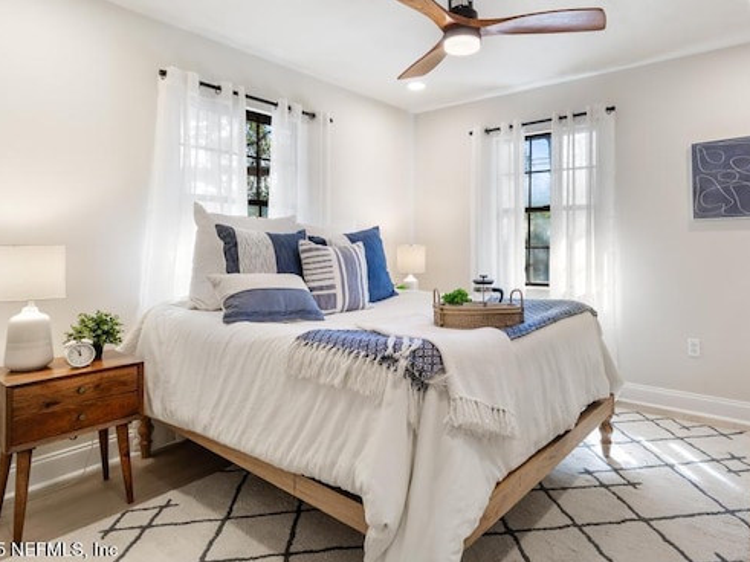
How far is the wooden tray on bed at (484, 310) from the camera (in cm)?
193.8
